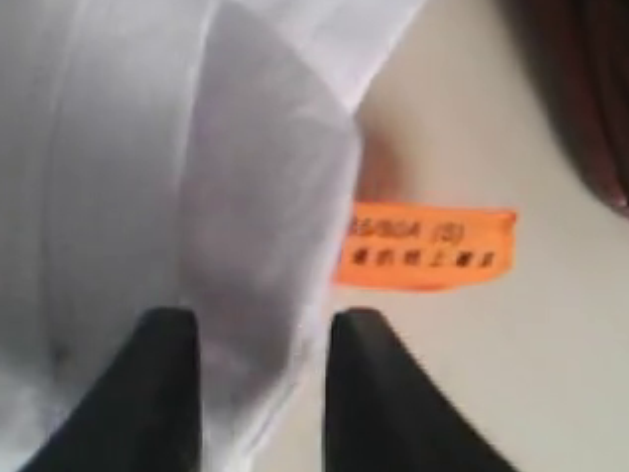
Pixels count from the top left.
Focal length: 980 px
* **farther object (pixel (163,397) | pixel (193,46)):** pixel (193,46)
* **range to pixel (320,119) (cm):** 15.6
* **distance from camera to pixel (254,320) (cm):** 15.1
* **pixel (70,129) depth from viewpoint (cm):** 14.5
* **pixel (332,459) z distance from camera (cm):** 11.4
